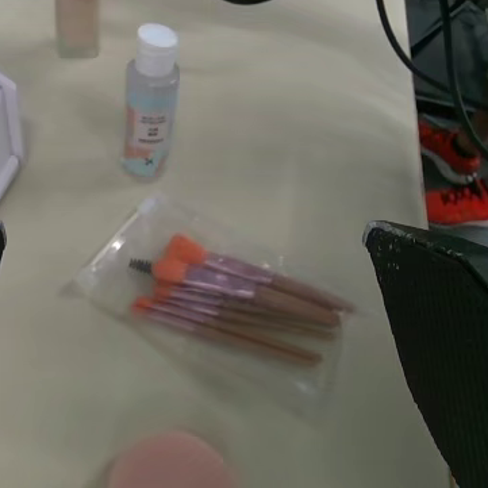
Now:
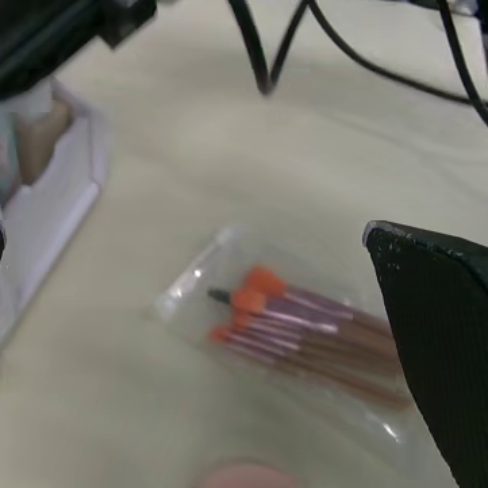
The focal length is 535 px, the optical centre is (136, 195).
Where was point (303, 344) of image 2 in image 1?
[221, 309]
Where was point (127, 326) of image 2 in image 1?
[51, 302]
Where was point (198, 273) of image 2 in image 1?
[117, 245]
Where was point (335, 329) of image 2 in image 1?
[252, 293]
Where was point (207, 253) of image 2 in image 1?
[130, 223]
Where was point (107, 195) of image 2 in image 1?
[30, 167]
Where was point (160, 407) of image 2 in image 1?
[83, 381]
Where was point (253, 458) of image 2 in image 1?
[173, 424]
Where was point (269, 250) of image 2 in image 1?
[192, 217]
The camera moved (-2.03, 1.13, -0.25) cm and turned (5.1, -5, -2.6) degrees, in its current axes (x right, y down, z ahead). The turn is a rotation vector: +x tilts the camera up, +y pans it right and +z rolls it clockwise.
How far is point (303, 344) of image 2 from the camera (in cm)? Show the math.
Match in image 1: (221, 309)
Lens distortion: small
Without the rotation = (221, 309) rotated by (-5.1, 5, 2.6) degrees = (266, 367)
Parallax in x = 266 − 303 = -37 px
Pixels from centre = 266 − 136 = 130 px
Depth = (focal length × move right − pixels from centre × move ahead) / parallax = (535 × (-2.03) − 130 × (-0.25)) / (-37) = (-1086.05 − (-32.5)) / (-37) = -1053.55 / (-37) = 28.5 cm
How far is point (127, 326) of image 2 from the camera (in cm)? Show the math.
Match in image 1: (51, 302)
Lens distortion: small
Without the rotation = (51, 302) rotated by (-5.1, 5, 2.6) degrees = (91, 348)
Parallax in x = 91 − 127 = -36 px
Pixels from centre = 91 − 136 = -45 px
Depth = (focal length × move right − pixels from centre × move ahead) / parallax = (535 × (-2.03) − (-45) × (-0.25)) / (-36) = (-1086.05 − 11.25) / (-36) = -1097.3 / (-36) = 30.5 cm
